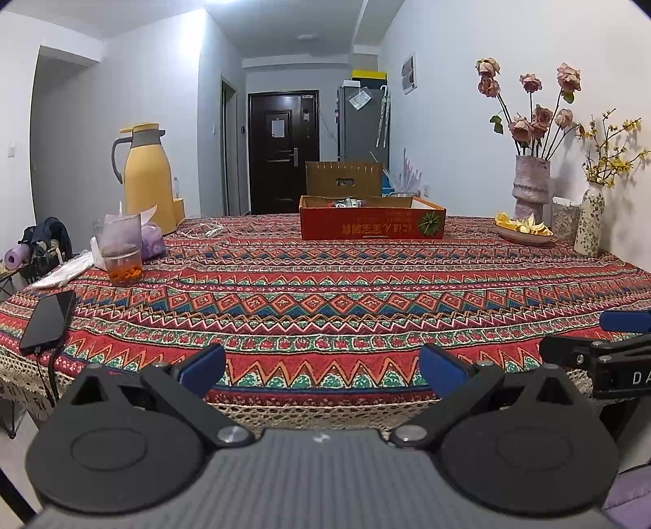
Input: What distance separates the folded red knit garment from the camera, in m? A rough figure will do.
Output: No folded red knit garment in view, so I can't say.
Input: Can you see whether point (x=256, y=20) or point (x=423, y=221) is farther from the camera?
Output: Point (x=256, y=20).
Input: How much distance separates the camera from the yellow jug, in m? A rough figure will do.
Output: 0.7 m.
